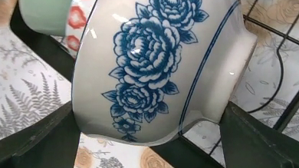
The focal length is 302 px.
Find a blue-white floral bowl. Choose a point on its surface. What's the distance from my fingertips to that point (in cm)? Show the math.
Where the fingertips would meet: at (150, 109), depth ~ 14.9 cm
Blue-white floral bowl: at (153, 36), depth ~ 11.1 cm
Ahead = object depth - fingertip depth = 11.1 - 14.9 = -3.8 cm
Right of the fingertips ~ 0.1 cm
Down from the fingertips ~ -3.1 cm
Distance = sqrt(ahead**2 + right**2 + down**2) = sqrt((-3.8)**2 + 0.1**2 + (-3.1)**2) = 4.9 cm
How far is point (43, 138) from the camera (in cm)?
9.7
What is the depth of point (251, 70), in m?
0.274
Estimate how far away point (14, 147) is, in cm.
8.8
